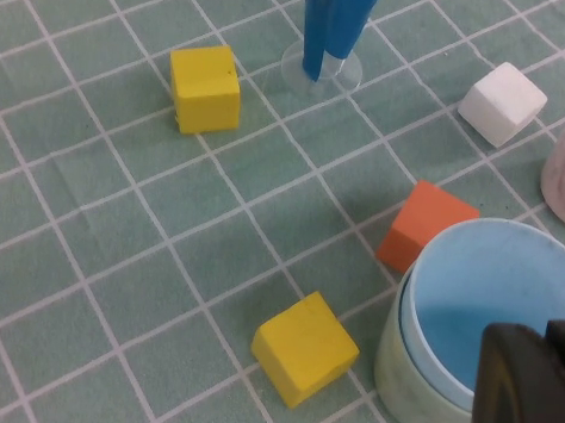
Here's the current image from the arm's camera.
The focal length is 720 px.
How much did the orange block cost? I can't tell its price from the photo.
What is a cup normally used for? A cup is normally used for holding drinks.
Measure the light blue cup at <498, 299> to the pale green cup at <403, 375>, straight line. 53 mm
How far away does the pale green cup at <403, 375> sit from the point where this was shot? 320 mm
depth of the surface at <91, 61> 478 mm
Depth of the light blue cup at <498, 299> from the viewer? 322 mm
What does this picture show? It shows a cup with a light blue inside, several colored blocks and a few partly visible objects on a green surface with a pale grid, with part of a dark gripper at the edge.
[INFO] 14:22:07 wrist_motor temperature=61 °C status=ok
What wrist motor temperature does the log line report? 61 °C
